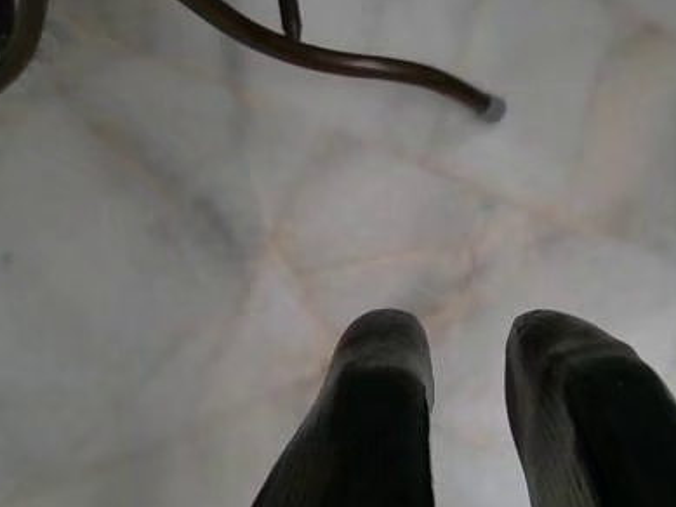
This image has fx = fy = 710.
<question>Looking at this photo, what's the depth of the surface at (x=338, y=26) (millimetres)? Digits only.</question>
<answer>819</answer>
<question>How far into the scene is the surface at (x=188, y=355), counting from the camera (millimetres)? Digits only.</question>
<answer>695</answer>
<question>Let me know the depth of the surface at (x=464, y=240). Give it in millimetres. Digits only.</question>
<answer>718</answer>
